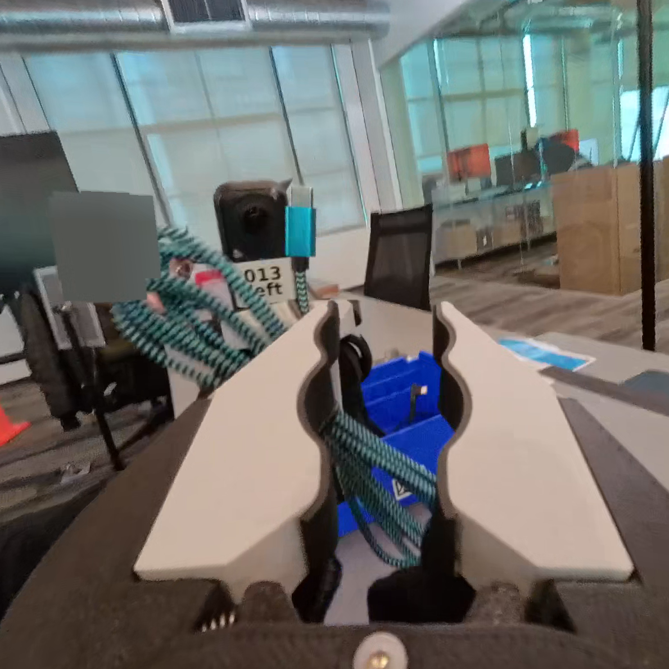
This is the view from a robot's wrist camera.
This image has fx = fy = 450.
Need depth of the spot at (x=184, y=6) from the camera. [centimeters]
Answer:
395.4 centimeters
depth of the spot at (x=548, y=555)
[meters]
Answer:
0.060 meters
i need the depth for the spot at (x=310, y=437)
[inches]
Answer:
3.3 inches
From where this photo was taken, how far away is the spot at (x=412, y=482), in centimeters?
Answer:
16.5 centimeters
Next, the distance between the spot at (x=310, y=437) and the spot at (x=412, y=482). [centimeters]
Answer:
9.6 centimeters
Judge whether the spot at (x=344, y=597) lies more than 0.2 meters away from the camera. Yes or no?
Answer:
yes
